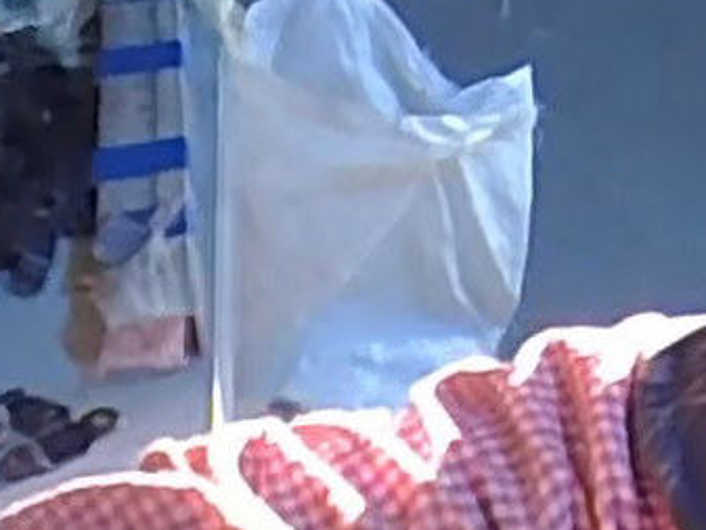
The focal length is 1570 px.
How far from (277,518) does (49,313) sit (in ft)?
0.59

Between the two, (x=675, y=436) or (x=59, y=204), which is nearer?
(x=675, y=436)

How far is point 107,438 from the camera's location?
1.514ft

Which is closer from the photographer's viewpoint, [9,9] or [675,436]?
[675,436]

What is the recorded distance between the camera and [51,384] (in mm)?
479

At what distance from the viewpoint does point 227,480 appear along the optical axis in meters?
0.36

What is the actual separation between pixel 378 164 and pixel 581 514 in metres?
0.90

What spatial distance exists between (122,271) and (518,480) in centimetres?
16.3

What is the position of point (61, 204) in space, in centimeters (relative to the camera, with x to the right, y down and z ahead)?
(-9.7, -2.1, 52.9)

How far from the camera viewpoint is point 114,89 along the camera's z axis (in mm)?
554

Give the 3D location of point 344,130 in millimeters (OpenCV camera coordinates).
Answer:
(-6, -103, 1201)

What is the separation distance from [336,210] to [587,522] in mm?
945

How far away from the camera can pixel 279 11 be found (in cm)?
125.9

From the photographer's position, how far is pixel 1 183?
54.0 centimetres

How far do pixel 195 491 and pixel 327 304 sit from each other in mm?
990

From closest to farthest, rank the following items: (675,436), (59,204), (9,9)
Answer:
(675,436), (59,204), (9,9)

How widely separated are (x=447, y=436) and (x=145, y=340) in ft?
0.43

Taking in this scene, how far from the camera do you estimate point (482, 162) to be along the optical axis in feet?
4.59

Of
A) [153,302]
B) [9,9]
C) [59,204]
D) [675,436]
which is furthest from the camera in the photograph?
[9,9]

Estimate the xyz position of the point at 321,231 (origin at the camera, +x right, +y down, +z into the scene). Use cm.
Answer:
(-2.6, -2.8, 129.9)

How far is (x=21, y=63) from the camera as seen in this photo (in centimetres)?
58.6

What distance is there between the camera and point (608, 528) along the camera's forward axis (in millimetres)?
355
